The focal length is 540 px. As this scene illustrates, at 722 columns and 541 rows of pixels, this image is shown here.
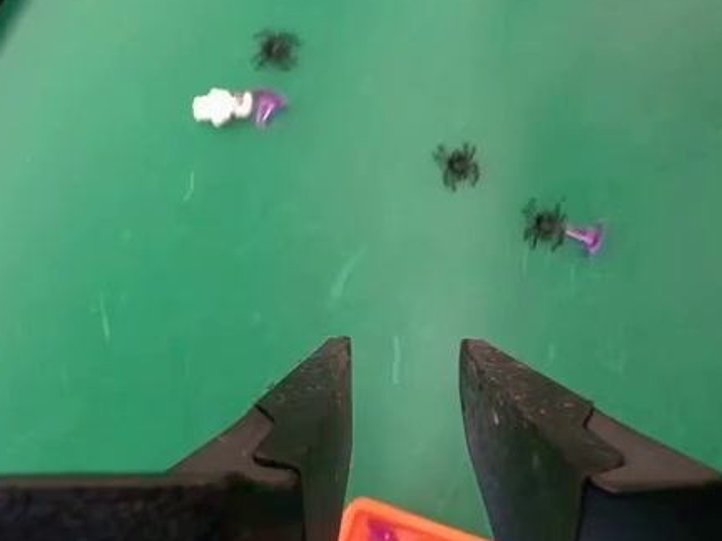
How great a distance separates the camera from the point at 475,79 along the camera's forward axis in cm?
36.9

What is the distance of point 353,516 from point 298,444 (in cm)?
20.7

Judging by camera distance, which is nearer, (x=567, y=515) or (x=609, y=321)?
(x=567, y=515)

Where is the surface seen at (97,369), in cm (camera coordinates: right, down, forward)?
(-14.9, 5.6, 30.5)

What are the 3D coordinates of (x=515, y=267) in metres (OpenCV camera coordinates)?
(0.098, -0.002, 0.343)

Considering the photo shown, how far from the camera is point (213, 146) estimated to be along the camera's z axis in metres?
0.340

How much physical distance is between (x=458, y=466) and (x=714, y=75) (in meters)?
0.333

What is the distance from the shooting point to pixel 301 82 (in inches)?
13.98

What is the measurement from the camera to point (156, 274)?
32.0cm

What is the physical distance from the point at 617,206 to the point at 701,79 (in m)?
0.125

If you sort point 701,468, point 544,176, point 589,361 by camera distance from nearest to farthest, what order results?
1. point 701,468
2. point 589,361
3. point 544,176

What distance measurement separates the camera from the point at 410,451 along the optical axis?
313 mm

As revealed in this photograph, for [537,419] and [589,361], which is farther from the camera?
[589,361]

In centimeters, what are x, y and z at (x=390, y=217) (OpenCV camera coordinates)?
(1.8, -3.3, 34.2)

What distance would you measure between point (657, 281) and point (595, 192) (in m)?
0.070

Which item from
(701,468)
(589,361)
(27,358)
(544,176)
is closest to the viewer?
(701,468)

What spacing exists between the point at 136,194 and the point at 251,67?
11.2cm

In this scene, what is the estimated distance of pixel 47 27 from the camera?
34.5cm

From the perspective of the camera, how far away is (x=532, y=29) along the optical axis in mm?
382

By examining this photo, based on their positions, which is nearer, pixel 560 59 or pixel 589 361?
pixel 589 361

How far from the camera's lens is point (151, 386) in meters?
0.306

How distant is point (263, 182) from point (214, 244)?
0.161 feet

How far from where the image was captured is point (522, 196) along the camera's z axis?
0.354 m
